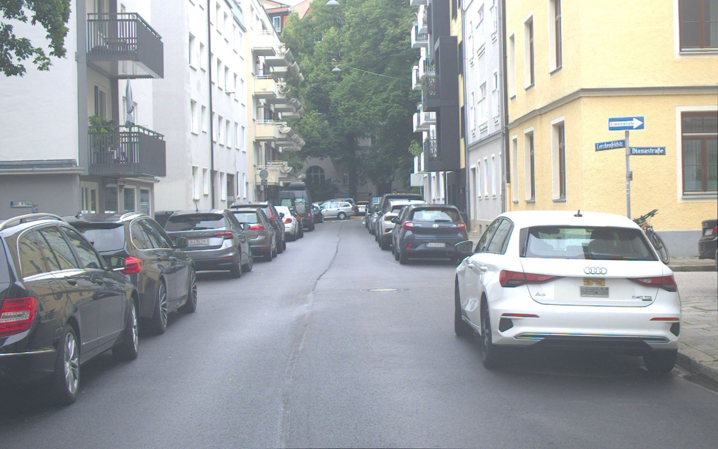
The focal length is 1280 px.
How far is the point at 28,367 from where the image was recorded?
29.3 feet

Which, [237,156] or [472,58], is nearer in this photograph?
[472,58]

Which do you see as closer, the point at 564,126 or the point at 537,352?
the point at 537,352

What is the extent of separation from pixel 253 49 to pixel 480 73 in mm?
25494

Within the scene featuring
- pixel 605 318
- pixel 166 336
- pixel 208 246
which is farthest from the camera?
pixel 208 246

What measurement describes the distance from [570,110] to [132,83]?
13.2 metres

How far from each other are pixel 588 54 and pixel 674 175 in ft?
11.2

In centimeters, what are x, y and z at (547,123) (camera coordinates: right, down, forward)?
(532, -267, 3566)

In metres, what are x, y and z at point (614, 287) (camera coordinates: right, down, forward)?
(2.22, 0.58, 11.02)

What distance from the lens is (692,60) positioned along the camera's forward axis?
29.4 m

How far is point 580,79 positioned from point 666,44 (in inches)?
91.3

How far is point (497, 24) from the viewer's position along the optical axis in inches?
1862

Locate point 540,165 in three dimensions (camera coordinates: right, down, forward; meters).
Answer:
(5.49, -1.62, 38.10)

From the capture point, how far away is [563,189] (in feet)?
110

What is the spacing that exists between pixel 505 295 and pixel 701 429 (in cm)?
284

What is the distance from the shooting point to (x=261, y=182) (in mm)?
78845

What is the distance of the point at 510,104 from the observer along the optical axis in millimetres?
44433

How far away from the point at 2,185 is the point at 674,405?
23544 mm

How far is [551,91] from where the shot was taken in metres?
35.6

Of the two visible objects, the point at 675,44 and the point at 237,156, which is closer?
the point at 675,44

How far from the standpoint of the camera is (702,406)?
32.6 feet

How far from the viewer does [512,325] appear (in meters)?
11.1

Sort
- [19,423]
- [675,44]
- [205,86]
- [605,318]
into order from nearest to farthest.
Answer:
[19,423]
[605,318]
[675,44]
[205,86]
